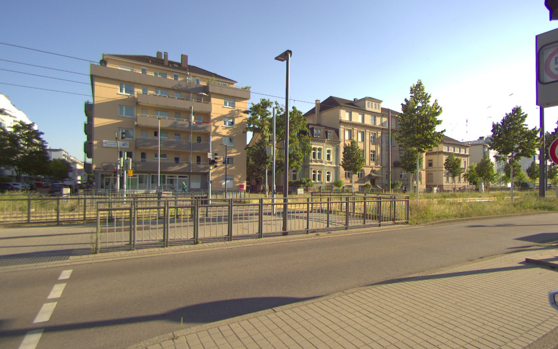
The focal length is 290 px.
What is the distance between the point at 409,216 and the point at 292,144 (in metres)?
31.0

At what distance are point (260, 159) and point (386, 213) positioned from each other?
1492cm

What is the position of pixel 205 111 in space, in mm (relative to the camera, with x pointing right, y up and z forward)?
(-10787, 8821, 42454)

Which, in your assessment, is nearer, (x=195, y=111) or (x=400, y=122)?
(x=400, y=122)

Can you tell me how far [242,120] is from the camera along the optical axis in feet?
145

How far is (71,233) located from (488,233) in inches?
443

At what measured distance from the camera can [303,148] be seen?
44.8 m

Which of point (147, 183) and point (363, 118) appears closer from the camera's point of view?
point (147, 183)

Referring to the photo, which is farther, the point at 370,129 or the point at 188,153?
the point at 370,129

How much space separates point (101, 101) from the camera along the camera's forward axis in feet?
118

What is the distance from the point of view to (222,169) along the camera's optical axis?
42345 mm

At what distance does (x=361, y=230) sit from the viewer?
26.7ft

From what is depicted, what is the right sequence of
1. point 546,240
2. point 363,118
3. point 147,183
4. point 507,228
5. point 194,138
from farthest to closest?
point 363,118, point 194,138, point 147,183, point 507,228, point 546,240

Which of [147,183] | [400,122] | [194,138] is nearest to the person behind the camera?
[400,122]

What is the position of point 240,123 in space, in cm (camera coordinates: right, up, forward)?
(-579, 738, 4386)

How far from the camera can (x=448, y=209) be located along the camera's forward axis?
1333 centimetres

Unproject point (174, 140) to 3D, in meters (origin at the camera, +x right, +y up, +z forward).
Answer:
(-13.94, 4.41, 38.78)

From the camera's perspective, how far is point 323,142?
173 feet

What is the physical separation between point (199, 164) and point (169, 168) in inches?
157

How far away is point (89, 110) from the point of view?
4252 cm

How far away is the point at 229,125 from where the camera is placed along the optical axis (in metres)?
42.9

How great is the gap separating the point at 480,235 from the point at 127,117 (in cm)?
3944

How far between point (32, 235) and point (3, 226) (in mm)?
2904
